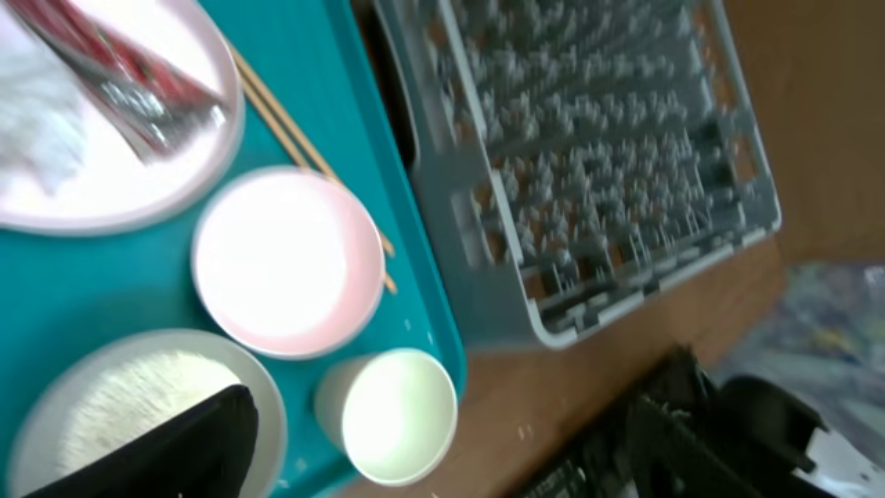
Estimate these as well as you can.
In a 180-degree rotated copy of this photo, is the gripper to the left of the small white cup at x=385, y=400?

yes

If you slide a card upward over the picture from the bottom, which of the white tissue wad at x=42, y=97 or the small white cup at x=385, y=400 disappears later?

the white tissue wad

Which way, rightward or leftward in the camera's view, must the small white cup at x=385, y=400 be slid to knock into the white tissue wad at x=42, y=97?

leftward

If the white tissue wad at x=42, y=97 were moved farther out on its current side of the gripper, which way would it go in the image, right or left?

left

